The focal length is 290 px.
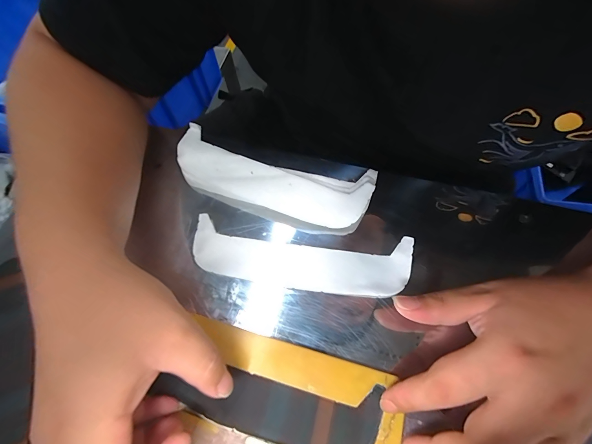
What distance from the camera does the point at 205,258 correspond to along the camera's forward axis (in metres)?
0.27

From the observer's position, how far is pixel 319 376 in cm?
21.8

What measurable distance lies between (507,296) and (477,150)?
5.55 inches

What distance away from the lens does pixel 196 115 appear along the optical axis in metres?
0.68

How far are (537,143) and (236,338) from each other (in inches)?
11.48

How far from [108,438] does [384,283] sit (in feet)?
0.67

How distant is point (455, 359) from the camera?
175mm

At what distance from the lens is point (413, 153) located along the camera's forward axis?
0.29 metres

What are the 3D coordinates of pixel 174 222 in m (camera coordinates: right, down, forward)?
(-0.117, 0.001, 0.279)

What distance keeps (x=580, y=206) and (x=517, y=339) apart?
0.50 metres

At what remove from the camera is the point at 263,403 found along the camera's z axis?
0.707 ft

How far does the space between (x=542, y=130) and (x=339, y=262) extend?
19.1cm

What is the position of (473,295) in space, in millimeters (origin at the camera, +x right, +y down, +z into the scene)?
(124, 51, 202)

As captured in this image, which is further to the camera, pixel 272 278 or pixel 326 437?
pixel 272 278

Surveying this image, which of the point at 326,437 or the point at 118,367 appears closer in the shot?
the point at 118,367

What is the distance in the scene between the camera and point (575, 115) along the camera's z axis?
20.8 centimetres

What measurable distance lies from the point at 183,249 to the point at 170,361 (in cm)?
12.6

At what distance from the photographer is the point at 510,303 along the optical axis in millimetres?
184

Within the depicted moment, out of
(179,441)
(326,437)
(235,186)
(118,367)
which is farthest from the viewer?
(235,186)

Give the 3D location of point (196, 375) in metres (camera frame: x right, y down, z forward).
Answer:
(-0.059, 0.091, 0.172)

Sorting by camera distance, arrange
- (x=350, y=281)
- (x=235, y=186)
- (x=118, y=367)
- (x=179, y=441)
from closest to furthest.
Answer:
(x=118, y=367), (x=179, y=441), (x=350, y=281), (x=235, y=186)

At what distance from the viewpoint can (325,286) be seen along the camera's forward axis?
253mm

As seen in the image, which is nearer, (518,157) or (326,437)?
(326,437)
